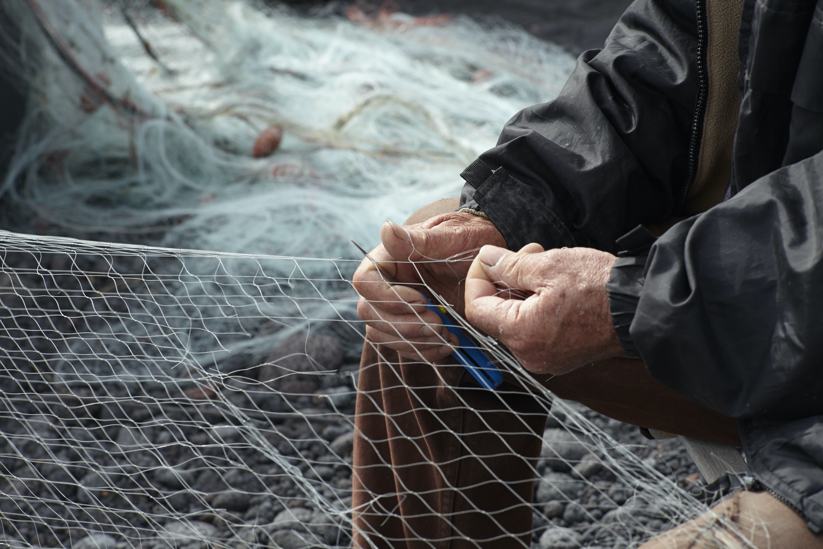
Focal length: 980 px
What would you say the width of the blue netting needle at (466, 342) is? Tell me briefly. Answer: The real-world width of the blue netting needle at (466, 342) is close to 17 mm.
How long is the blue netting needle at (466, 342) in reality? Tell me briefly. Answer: Along its longest axis, the blue netting needle at (466, 342) measures 155 mm.
